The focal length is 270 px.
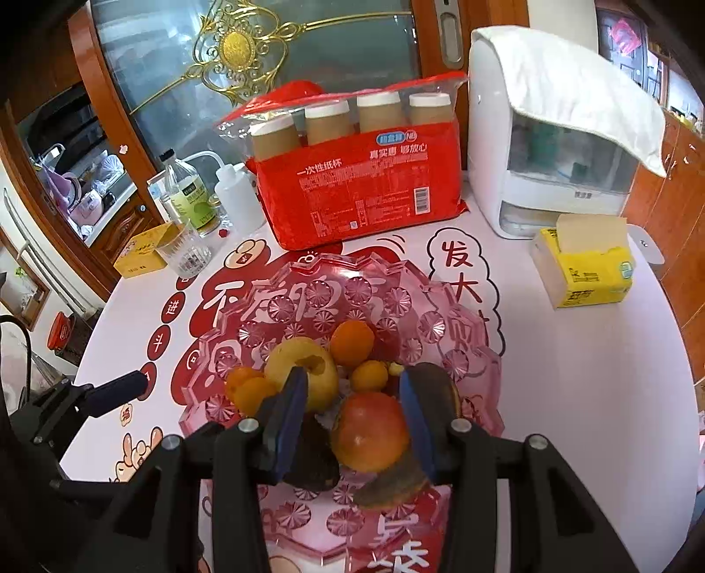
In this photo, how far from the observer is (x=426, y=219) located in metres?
0.37

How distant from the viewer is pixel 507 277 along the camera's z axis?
30.3 centimetres

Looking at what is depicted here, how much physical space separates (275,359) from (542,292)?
31.8cm

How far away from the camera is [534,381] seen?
0.23m

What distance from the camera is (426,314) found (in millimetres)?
243

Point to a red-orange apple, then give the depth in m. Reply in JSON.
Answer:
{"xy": [369, 430], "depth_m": 0.176}

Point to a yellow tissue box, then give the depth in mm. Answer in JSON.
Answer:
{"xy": [581, 273], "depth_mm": 227}

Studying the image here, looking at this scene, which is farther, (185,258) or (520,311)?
(185,258)

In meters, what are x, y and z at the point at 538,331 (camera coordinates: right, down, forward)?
(0.211, 0.032, 0.255)

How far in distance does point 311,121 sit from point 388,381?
300 millimetres

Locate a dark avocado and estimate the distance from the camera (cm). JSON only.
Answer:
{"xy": [315, 463], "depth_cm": 17.6}

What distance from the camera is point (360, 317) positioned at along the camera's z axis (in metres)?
0.28

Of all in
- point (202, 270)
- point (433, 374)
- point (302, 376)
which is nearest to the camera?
point (302, 376)

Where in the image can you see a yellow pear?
(306, 362)

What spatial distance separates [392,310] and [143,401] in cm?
37.1

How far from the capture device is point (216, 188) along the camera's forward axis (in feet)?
1.26

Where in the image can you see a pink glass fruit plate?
(445, 321)

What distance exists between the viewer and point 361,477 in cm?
19.2

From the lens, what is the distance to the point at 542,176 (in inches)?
9.29

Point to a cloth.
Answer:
(567, 84)

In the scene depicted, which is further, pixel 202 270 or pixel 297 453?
pixel 202 270

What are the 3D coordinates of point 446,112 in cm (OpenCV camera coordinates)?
(11.6, -23.9, 25.9)

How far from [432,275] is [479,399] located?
0.18 meters
